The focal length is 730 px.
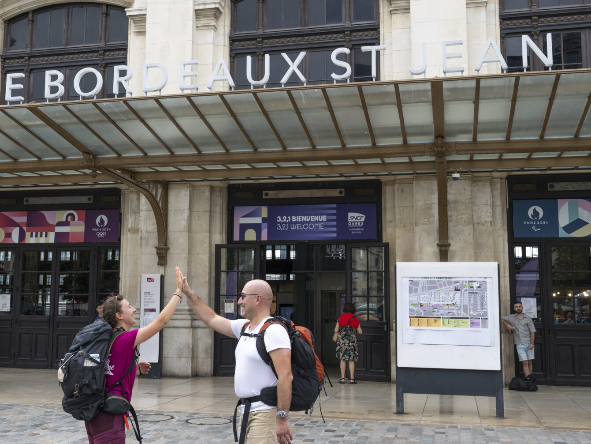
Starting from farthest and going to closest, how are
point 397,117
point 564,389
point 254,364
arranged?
1. point 564,389
2. point 397,117
3. point 254,364

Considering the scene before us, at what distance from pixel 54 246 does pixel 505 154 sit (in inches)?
419

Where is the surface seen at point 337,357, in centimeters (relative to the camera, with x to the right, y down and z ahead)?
(95, 310, 1699)

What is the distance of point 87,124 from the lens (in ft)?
41.3

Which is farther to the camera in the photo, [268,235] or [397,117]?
[268,235]

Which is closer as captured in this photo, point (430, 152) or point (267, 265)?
point (430, 152)

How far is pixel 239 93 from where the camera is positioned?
11.4 m

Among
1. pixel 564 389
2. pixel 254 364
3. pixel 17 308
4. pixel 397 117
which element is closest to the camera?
pixel 254 364

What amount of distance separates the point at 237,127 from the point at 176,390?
5.11 m

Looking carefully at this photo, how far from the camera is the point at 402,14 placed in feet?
52.3

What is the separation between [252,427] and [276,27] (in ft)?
43.8

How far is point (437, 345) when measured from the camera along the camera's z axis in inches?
442

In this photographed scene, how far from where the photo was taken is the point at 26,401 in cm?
1203

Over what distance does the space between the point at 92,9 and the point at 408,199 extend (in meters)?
9.20

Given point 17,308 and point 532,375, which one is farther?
point 17,308

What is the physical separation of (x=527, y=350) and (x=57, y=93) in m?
10.7

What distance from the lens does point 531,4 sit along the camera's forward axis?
16.0 meters

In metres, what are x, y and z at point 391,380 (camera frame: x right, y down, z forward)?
(1.96, 3.28, 15.48)

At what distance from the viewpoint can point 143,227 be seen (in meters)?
16.6

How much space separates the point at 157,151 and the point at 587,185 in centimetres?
885

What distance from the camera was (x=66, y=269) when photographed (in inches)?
690

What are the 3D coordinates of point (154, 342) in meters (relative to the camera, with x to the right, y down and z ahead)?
(-3.11, 2.63, 15.96)

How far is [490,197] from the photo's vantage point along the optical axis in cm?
1546
